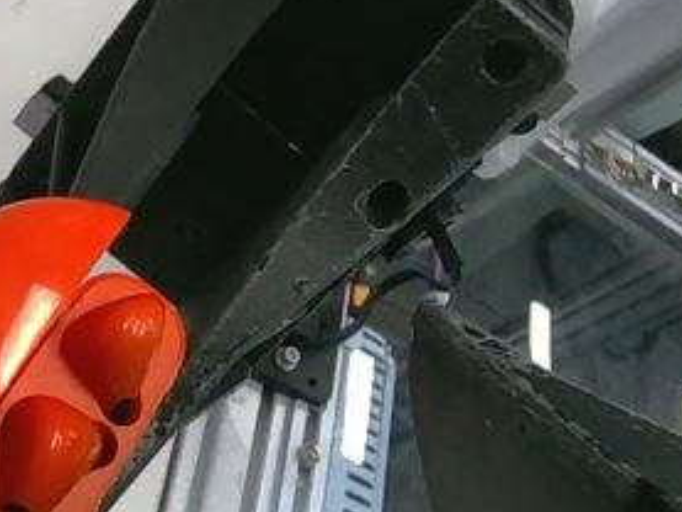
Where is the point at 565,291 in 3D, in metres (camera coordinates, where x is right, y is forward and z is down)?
(0.166, 0.774, 0.026)

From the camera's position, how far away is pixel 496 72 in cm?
18.0

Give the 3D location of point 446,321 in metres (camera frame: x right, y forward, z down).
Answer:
(0.014, 0.138, 0.009)

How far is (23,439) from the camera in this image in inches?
4.78

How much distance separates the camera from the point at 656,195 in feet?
3.04

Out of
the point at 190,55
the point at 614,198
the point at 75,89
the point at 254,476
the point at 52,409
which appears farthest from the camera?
the point at 614,198

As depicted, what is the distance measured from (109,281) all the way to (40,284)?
0.063 ft

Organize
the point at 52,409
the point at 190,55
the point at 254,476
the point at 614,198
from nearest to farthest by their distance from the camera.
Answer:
the point at 52,409, the point at 190,55, the point at 254,476, the point at 614,198

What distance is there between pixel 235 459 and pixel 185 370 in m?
0.36

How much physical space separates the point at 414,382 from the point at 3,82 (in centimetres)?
43.4

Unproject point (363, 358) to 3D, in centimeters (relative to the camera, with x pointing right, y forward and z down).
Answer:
(1.1, 60.2, 6.2)

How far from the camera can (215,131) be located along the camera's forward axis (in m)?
0.20

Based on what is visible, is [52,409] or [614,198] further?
[614,198]

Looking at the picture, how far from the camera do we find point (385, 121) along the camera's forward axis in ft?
0.58

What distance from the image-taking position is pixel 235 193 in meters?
0.20

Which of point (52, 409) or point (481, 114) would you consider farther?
point (481, 114)

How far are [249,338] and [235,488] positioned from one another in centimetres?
35.1

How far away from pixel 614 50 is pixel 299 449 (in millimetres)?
259

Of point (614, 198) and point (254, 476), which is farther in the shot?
point (614, 198)

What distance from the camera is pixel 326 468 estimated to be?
1.781 feet

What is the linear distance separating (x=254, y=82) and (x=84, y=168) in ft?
0.16

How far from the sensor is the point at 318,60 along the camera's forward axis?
193 millimetres

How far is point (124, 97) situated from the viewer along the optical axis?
16.3 centimetres
